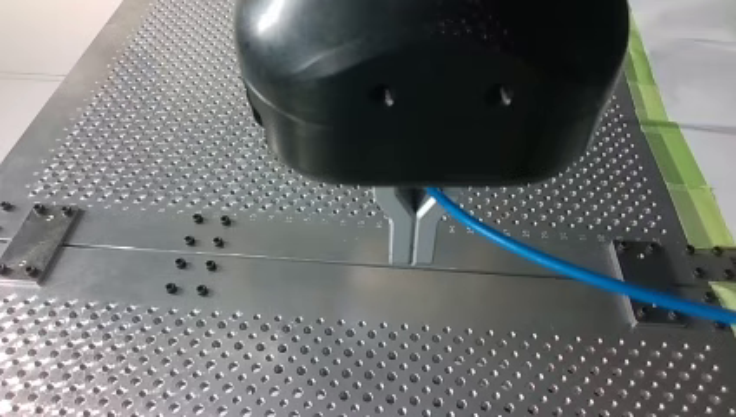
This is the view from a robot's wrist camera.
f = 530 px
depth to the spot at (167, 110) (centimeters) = 69.6
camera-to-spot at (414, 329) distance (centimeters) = 49.4
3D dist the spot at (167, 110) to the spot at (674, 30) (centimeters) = 79.9
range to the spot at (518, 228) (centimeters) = 57.7
